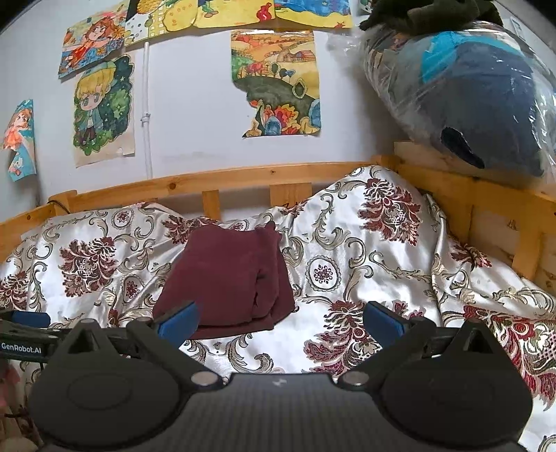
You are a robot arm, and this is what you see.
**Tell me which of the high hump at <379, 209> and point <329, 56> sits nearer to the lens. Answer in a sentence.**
Comparing the high hump at <379, 209> with point <329, 56>, the nearer to the camera is the high hump at <379, 209>.

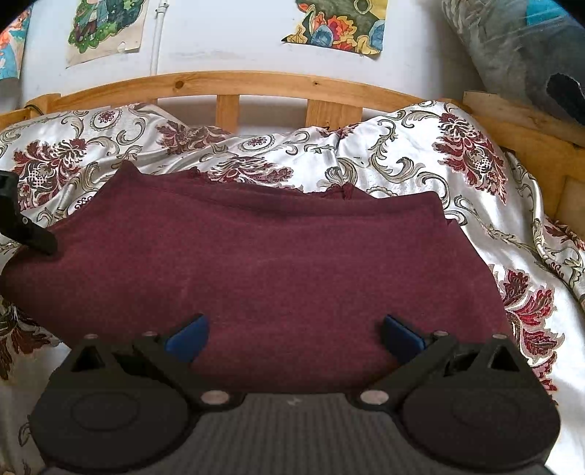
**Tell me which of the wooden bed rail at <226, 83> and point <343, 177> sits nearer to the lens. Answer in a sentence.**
Comparing the wooden bed rail at <226, 83> with point <343, 177>, the nearer to the camera is point <343, 177>.

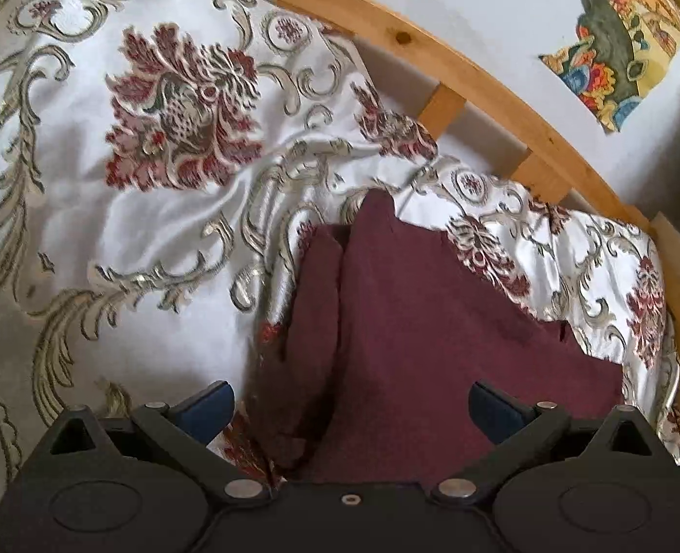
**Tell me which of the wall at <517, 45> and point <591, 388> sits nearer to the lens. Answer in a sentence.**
Comparing the wall at <517, 45> with point <591, 388>, the nearer to the camera is point <591, 388>.

